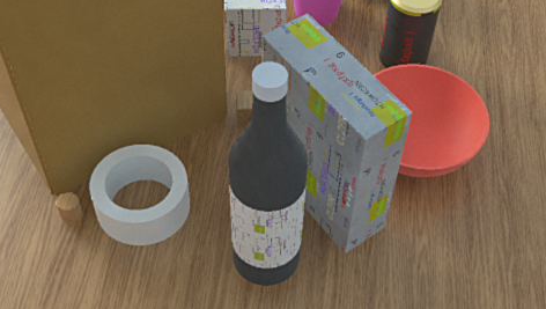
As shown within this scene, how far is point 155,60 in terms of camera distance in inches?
35.36

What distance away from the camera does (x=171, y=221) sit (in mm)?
916

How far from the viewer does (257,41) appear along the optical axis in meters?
1.089

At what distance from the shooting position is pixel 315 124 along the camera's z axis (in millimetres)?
830

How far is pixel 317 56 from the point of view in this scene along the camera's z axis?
0.821 meters

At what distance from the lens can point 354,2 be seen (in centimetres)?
118.1

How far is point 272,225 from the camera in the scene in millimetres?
798

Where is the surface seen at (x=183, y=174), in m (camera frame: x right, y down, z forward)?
(-0.102, 0.023, 0.929)

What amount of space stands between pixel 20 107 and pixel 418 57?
1.668ft

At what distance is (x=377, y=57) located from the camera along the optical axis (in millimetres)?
1115

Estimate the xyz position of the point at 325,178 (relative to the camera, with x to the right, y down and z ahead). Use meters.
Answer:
(0.057, 0.026, 0.872)

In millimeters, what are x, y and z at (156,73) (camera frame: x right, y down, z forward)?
(-129, -90, 914)

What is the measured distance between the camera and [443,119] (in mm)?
1034
